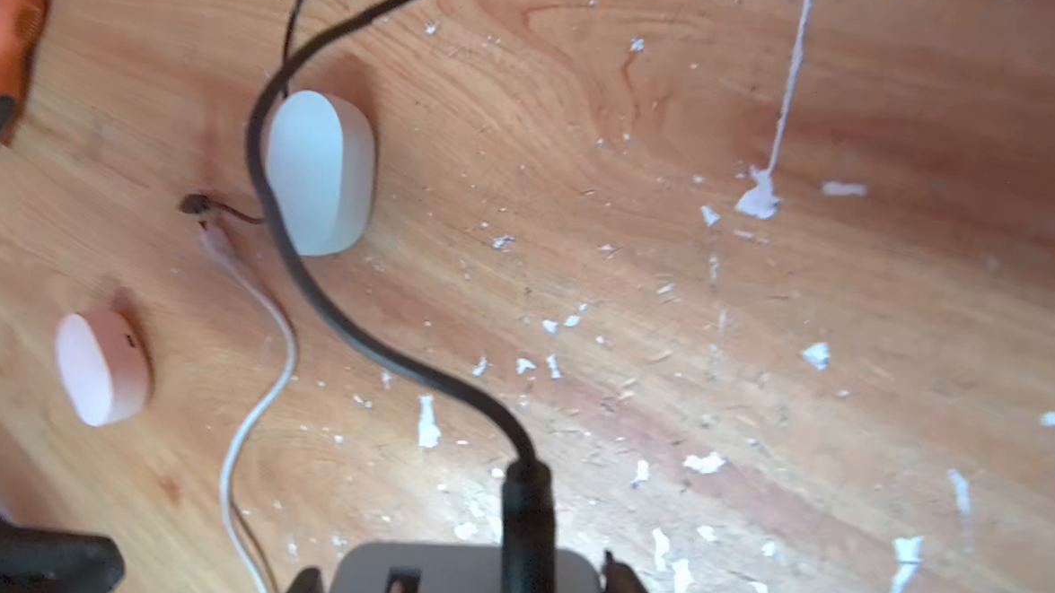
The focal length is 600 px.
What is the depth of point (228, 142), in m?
0.291
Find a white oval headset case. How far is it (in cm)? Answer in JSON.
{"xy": [318, 169], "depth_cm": 23.0}
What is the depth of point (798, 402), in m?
0.172
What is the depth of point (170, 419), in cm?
32.1
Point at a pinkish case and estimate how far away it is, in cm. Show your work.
Pixel: (102, 366)
Edge pixels: (87, 309), (120, 422)
Size in pixels = √((120 - 87)² + (422 - 309)²) = 118 px
True size ≈ 5.8 cm
Depth = focal length · true size / size in pixels = 600 · 5.8 / 118 = 29.5 cm
